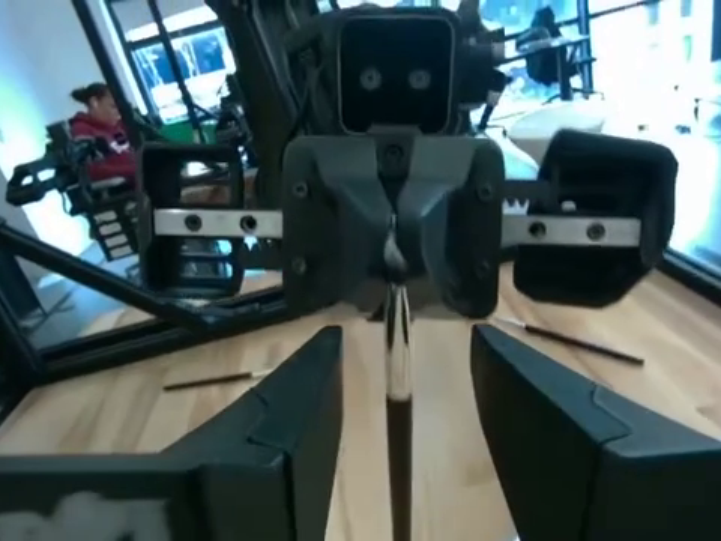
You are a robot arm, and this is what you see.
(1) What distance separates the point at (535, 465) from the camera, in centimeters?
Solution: 7.6 centimeters
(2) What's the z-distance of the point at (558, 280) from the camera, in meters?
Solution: 0.179 meters
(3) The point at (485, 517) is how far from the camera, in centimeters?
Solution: 29.9 centimeters
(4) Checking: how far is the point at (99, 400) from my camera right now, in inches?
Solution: 21.2 inches
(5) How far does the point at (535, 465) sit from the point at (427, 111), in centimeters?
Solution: 14.4 centimeters
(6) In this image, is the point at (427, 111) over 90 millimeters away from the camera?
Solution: Yes
